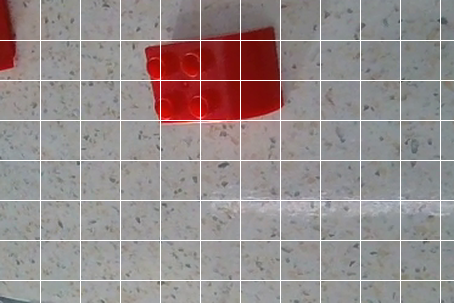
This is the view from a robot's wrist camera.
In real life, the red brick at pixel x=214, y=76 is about 5 cm long.
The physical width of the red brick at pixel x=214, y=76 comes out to 3 cm.
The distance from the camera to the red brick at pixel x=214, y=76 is 18 cm.
